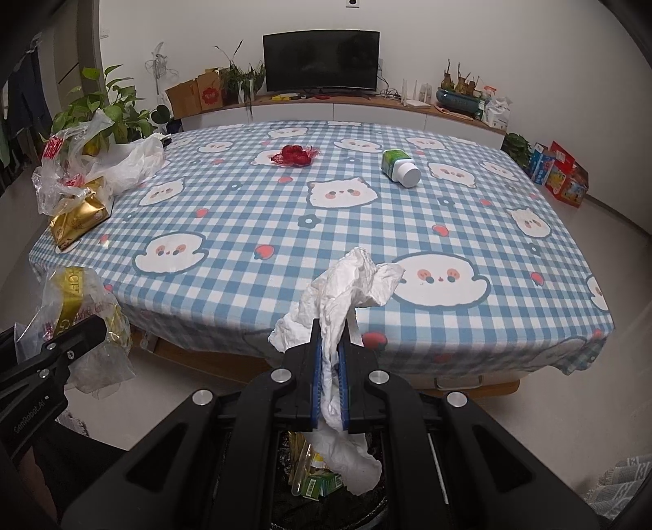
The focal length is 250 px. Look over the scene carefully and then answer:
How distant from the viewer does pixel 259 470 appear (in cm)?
3.9

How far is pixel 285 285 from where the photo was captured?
0.829ft

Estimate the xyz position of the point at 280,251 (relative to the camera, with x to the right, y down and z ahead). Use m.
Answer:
(-0.060, -0.016, 0.284)

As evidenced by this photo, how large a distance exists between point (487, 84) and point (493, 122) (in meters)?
0.332

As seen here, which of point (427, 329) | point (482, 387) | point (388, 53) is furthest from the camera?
point (388, 53)

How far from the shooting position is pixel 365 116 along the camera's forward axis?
132.9 centimetres

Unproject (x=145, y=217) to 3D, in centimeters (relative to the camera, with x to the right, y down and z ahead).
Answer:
(-32.0, -8.2, 33.8)

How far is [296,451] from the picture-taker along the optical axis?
43.6 centimetres

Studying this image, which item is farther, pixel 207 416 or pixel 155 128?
pixel 155 128

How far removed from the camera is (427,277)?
261 millimetres

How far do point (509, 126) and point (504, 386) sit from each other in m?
1.869

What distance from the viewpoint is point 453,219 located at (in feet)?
1.085

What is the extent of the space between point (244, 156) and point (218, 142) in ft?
0.528

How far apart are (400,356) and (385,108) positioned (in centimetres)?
148.6

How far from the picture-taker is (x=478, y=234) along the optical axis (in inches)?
12.26

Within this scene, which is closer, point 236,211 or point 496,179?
point 236,211

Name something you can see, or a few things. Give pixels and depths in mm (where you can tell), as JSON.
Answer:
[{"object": "black-lined bin", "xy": [281, 502]}, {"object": "green carton", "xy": [322, 485]}, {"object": "crumpled white tissue", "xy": [351, 281], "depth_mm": 120}]

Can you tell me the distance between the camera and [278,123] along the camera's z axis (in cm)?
61.3
